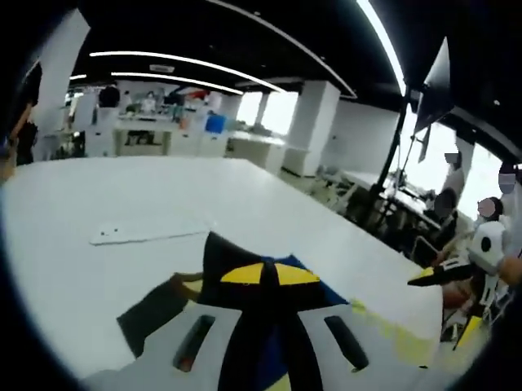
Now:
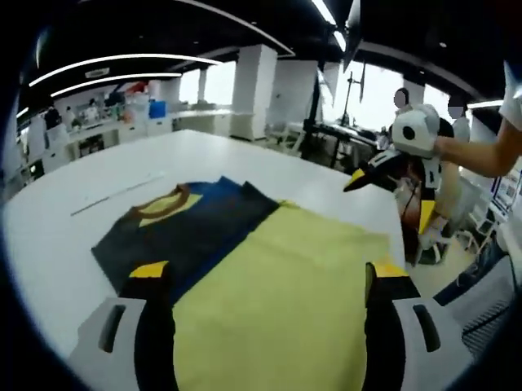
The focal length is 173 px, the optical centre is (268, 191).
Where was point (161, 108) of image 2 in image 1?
[218, 123]
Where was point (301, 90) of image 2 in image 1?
[357, 136]
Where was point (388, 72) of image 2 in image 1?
[442, 127]
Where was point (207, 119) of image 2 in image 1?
[262, 146]
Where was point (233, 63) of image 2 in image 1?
[296, 94]
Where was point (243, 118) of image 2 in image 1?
[297, 153]
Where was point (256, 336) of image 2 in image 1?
out of view
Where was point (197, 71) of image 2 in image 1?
[259, 94]
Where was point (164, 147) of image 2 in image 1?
[218, 179]
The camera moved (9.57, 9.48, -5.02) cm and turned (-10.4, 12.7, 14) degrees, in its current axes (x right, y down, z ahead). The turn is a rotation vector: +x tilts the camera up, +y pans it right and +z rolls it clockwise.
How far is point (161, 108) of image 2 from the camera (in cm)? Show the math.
In image 1: (218, 123)
Lens distortion: too large to triangulate
Depth by eye ≈ 191.2 cm
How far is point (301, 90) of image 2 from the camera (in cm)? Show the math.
In image 1: (357, 136)
Lens distortion: too large to triangulate
Depth by eye ≈ 406.8 cm
